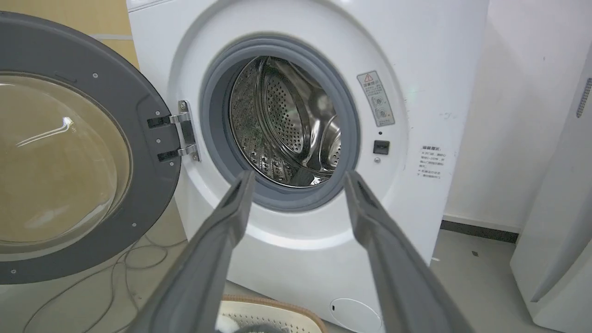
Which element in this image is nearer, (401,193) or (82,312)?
(401,193)

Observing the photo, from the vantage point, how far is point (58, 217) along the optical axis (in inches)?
15.31

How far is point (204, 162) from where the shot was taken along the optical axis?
0.532 meters

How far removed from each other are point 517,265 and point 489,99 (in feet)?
1.551

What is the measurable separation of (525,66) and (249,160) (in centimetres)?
76.7

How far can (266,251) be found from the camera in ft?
1.737

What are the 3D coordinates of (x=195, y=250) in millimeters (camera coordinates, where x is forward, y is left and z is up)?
(69, 31, -26)

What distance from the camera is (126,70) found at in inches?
15.53

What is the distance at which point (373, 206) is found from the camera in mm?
87

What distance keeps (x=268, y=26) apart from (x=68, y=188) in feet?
1.456

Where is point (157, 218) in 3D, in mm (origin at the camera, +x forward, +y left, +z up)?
(504, 311, -121)

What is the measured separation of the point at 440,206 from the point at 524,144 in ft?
1.840

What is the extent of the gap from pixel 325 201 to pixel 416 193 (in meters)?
0.155

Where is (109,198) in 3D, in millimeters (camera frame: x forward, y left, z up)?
(421, 352, -64)

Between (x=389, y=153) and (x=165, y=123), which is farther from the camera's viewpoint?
(x=165, y=123)

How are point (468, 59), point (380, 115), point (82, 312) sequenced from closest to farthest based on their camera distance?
point (468, 59) → point (380, 115) → point (82, 312)

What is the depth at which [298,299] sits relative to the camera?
550 mm

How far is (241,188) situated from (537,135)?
876mm

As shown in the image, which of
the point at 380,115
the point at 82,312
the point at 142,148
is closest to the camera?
the point at 380,115

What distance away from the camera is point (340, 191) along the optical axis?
0.409 metres

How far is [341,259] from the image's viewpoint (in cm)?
44.3

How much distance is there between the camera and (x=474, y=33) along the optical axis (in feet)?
0.780
